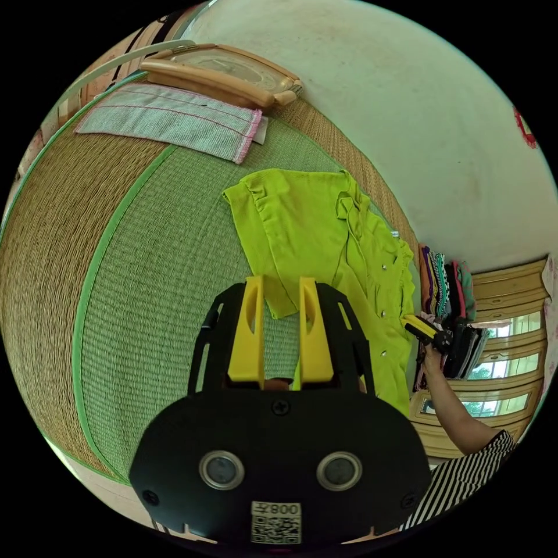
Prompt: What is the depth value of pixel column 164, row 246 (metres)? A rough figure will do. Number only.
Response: 0.12

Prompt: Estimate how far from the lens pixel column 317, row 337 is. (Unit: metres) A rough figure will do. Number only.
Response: 0.08

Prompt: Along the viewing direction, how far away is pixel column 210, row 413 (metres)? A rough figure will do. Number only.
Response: 0.04

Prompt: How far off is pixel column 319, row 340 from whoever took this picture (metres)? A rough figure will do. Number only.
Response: 0.08

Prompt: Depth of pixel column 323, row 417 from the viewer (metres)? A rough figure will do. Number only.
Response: 0.04

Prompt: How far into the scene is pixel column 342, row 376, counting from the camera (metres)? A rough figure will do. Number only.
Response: 0.06

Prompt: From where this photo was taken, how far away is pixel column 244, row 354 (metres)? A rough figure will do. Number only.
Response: 0.07

